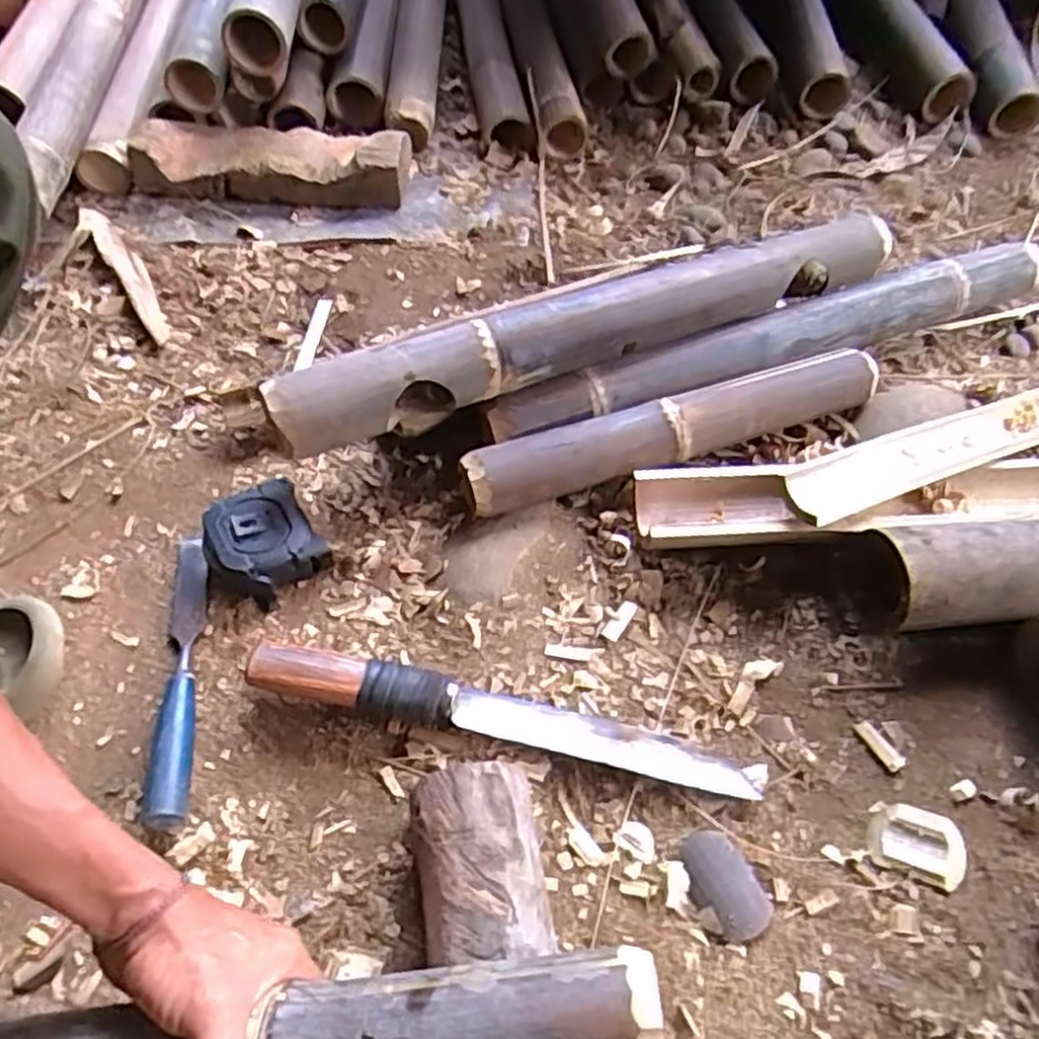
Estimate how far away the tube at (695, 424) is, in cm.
65.9
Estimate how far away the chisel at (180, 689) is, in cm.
54.7
